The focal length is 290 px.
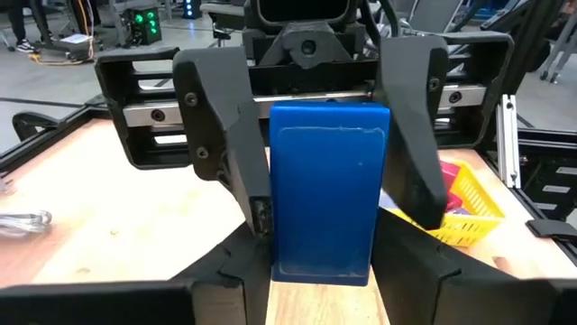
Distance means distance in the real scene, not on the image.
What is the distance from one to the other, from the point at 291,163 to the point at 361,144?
0.068 feet

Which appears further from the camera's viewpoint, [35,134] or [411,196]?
[35,134]

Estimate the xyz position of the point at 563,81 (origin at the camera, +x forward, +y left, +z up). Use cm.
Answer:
(330.7, -312.1, 95.8)

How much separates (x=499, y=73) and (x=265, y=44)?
0.109 m

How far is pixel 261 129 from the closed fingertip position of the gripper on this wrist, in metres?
0.049

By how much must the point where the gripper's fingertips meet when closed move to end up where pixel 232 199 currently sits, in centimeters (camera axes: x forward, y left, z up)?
(27.5, 8.8, -2.5)

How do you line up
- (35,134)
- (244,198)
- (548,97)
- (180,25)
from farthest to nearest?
(180,25) > (548,97) > (35,134) > (244,198)

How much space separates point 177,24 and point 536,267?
212.28 inches

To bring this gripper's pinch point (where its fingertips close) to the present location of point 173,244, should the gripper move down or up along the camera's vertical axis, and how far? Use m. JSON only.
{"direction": "down", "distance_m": 0.067}

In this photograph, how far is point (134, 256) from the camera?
0.302 meters

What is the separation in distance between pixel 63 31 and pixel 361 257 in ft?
16.718

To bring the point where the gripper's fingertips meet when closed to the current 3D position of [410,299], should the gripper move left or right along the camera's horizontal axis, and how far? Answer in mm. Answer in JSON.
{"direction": "right", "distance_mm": 19}

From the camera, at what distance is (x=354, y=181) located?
86 millimetres

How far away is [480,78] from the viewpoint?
0.463ft

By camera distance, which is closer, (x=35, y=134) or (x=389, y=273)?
(x=389, y=273)

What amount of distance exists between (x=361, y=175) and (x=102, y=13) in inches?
205.33

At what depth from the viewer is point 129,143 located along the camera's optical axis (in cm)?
14.2

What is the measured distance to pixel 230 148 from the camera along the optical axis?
0.293ft

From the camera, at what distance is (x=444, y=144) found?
0.156 m

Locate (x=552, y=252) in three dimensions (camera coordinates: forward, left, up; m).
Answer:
(0.334, -0.302, -0.100)

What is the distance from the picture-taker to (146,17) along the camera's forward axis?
162.11 inches

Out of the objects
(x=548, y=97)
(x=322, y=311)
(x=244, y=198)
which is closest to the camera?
(x=244, y=198)

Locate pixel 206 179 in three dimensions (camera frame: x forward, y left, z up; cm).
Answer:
(13.5, 3.9, -0.6)

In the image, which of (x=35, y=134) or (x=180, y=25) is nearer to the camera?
(x=35, y=134)

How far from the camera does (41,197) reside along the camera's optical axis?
36.8 cm

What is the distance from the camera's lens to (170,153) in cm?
15.3

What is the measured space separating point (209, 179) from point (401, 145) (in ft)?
0.282
